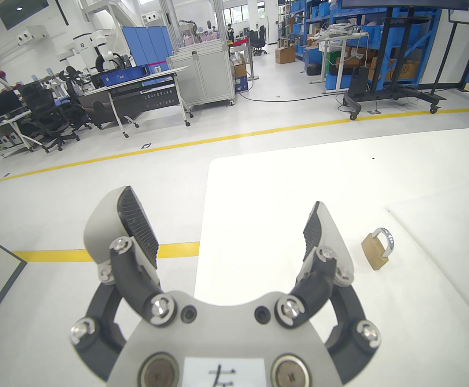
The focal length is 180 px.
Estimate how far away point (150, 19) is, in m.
5.795
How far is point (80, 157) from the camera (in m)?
2.561
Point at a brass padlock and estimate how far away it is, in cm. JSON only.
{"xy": [376, 255], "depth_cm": 23.5}
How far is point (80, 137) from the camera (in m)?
3.249
